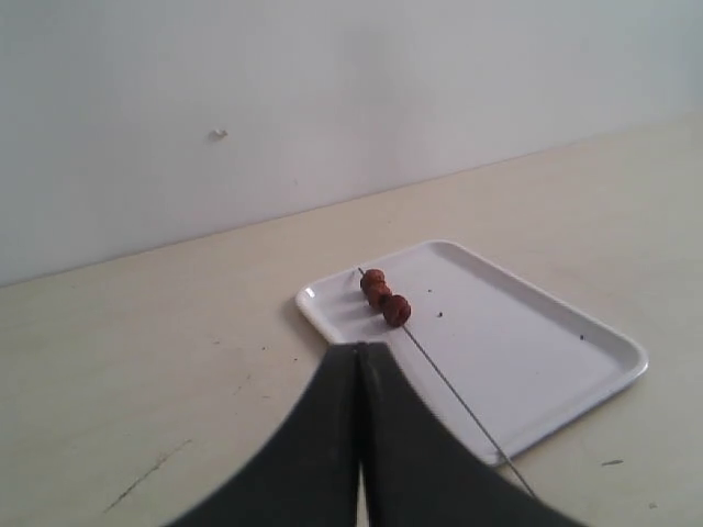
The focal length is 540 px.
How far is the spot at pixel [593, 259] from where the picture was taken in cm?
around 55 cm
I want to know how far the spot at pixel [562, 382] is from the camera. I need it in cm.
around 40 cm
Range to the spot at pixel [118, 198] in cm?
around 63 cm
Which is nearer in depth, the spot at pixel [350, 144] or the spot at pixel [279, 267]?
the spot at pixel [279, 267]
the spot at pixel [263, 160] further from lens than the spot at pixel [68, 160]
yes
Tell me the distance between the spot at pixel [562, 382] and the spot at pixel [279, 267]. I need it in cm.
around 32 cm
